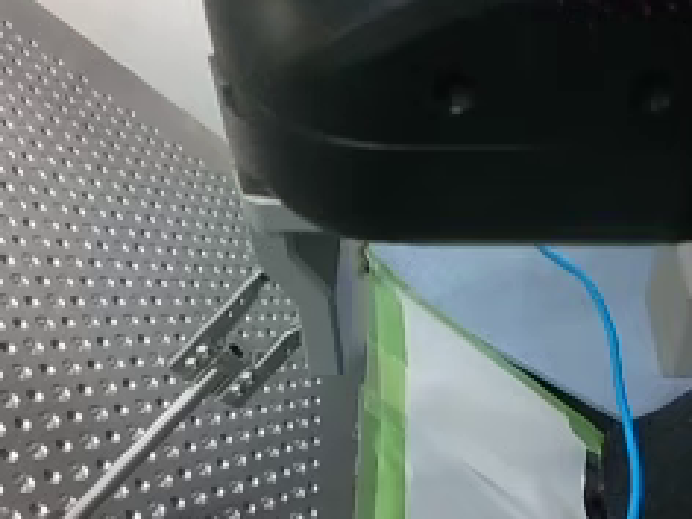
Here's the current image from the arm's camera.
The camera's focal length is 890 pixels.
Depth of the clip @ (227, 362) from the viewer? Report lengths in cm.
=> 32.5 centimetres
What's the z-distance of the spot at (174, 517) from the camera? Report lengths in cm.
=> 42.4 centimetres
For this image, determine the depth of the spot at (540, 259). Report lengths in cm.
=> 104.7 centimetres
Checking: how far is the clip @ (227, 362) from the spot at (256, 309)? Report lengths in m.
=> 0.290 metres
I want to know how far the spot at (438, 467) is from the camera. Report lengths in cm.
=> 63.6 centimetres
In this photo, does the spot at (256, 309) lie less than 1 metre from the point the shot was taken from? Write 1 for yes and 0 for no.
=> 1
